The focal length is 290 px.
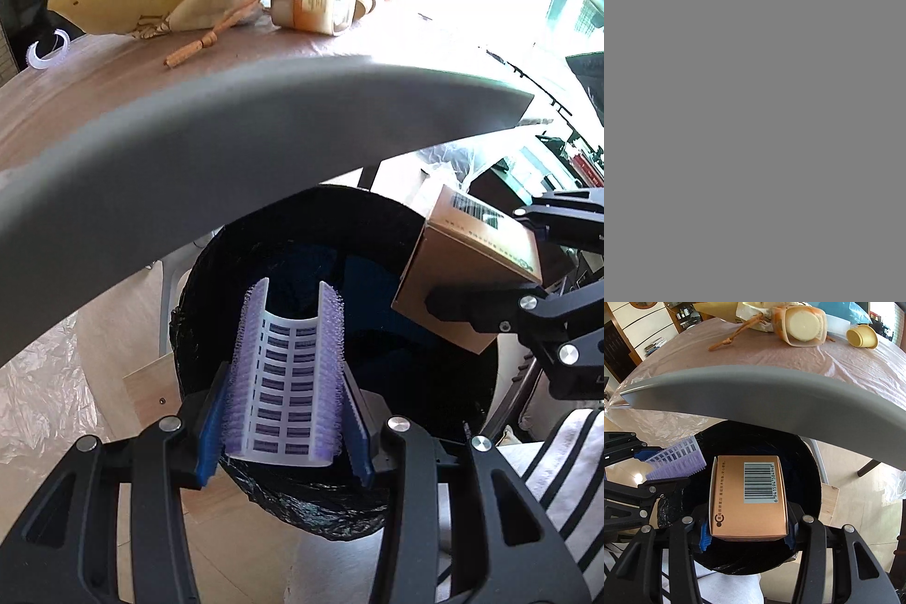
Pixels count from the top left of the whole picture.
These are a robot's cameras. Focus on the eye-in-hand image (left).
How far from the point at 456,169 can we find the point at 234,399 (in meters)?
0.444

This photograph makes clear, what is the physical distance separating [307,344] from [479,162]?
1.457 feet

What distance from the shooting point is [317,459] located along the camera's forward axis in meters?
0.072

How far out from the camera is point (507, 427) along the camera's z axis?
58.2 cm

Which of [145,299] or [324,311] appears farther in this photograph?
[145,299]

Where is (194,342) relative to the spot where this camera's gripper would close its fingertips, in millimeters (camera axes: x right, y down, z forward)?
(-49, -14, 18)

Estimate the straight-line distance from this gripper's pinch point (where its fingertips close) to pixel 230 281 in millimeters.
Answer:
78

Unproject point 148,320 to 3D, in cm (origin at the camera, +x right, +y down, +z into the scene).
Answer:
(-49.1, 5.8, 82.0)

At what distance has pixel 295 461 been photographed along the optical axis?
0.232 ft

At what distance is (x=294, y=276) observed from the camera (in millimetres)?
207

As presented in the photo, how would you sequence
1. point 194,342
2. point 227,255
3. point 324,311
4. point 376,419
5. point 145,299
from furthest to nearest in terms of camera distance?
point 145,299 → point 227,255 → point 194,342 → point 324,311 → point 376,419

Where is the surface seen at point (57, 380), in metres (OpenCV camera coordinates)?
(-0.300, 0.097, 0.245)

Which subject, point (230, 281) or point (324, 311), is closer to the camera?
point (324, 311)

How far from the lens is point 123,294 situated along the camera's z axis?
0.831 metres

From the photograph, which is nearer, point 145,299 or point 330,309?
point 330,309

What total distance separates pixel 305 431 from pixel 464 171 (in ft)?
1.430

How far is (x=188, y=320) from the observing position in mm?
145

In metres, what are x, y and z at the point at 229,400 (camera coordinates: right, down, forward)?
(-0.022, 0.031, 0.083)

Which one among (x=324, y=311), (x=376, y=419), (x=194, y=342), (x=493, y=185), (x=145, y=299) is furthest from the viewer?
(x=145, y=299)

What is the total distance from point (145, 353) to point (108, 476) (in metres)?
0.847

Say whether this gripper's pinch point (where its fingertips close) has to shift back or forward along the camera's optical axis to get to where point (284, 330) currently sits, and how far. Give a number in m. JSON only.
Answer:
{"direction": "back", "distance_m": 0.035}

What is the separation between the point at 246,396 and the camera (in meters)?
0.080

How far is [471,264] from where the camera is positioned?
9.0 centimetres

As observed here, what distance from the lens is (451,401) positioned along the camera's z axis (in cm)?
18.2

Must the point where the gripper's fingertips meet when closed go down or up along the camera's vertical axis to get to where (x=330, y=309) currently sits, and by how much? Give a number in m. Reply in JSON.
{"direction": "up", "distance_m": 0.033}

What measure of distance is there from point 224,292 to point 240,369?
9.7cm

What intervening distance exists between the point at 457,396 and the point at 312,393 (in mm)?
155
